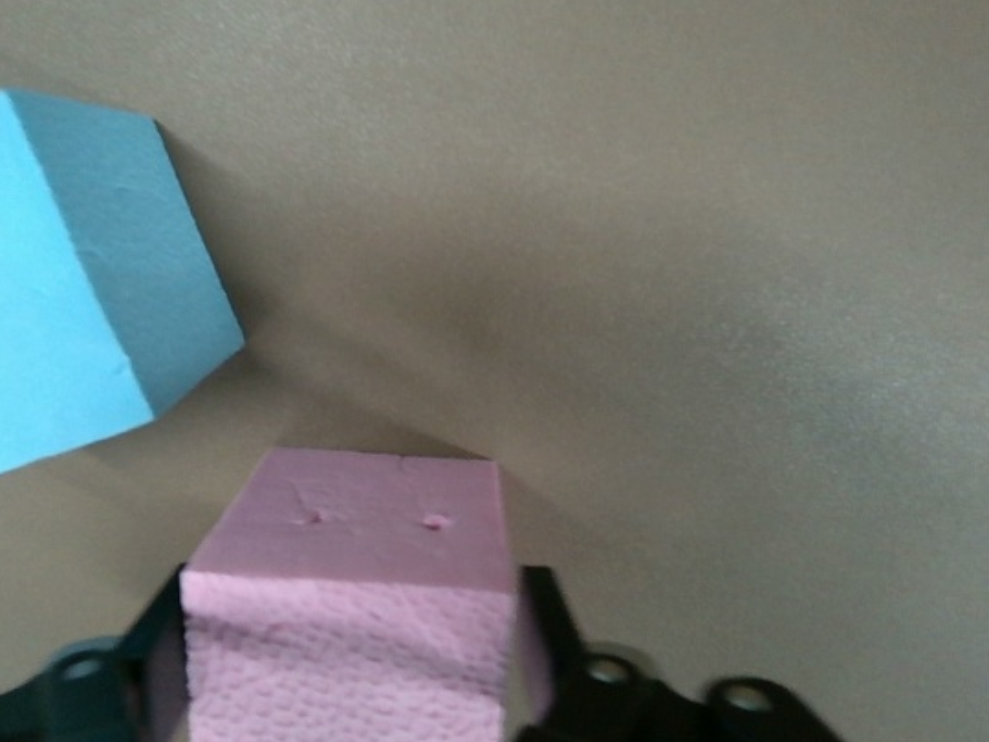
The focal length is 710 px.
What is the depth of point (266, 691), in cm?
13.3
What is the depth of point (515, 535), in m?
0.190
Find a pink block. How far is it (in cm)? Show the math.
Location: (348, 590)
Edges: (187, 616), (511, 616)
Apparent size = 511 - 187 = 324 px
True size: about 5.9 cm
Distance from the camera = focal length * true size / apparent size = 710 * 5.9 / 324 = 12.9 cm
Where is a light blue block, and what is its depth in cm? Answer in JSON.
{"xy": [22, 303], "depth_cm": 11.9}
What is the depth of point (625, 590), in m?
0.192
